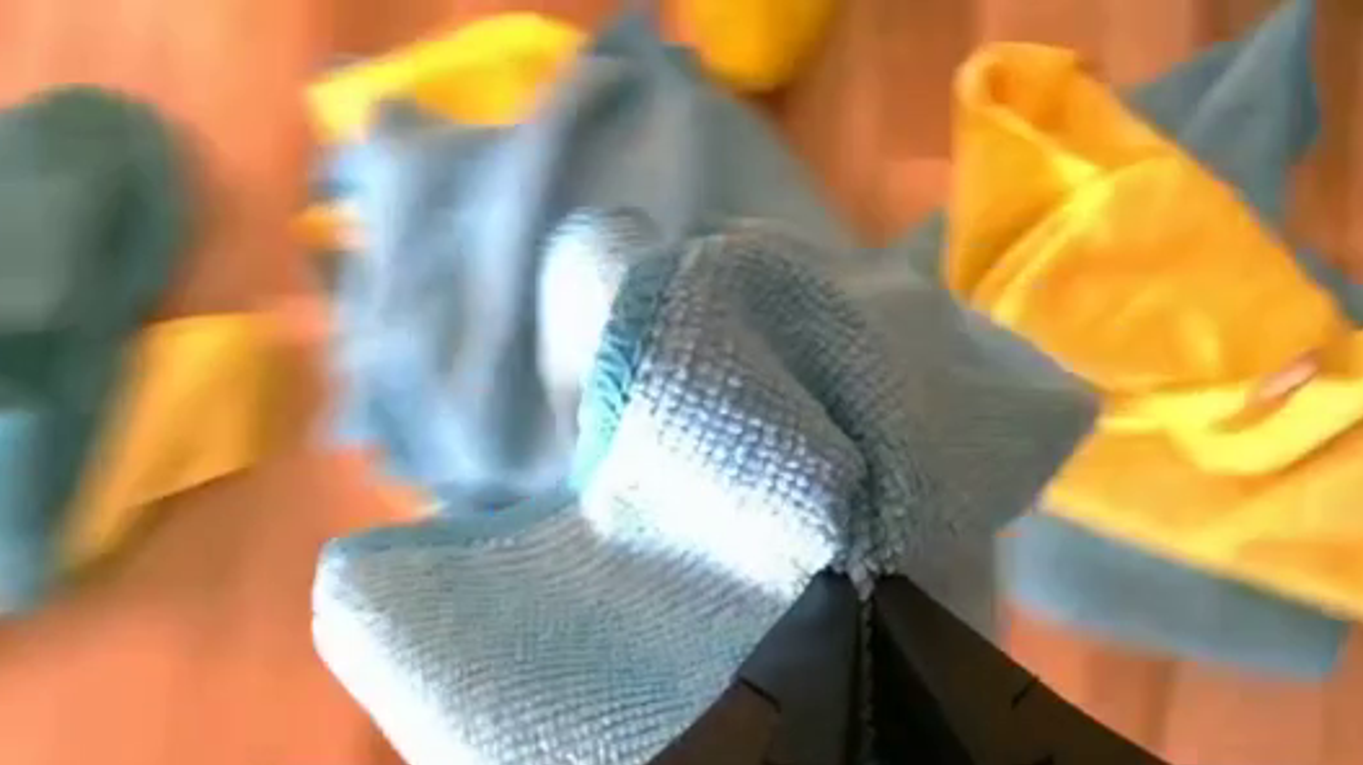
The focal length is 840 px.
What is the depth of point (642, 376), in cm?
10.7
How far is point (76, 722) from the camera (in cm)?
33.3
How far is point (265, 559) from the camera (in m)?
0.34
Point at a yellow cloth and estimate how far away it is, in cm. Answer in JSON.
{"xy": [1268, 456], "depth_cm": 27.1}
